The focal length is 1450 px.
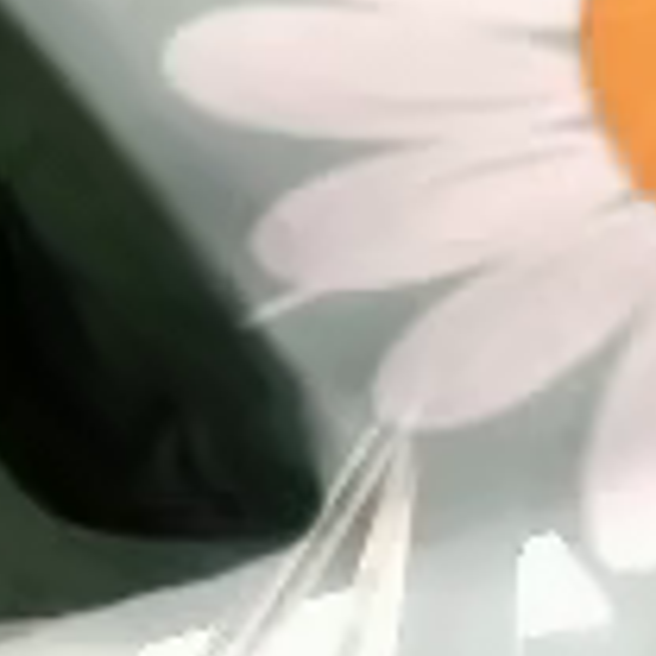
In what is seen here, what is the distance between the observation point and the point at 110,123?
17.3cm

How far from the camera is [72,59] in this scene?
0.171 meters

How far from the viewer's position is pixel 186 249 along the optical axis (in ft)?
0.588

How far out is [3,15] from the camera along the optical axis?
0.170 metres
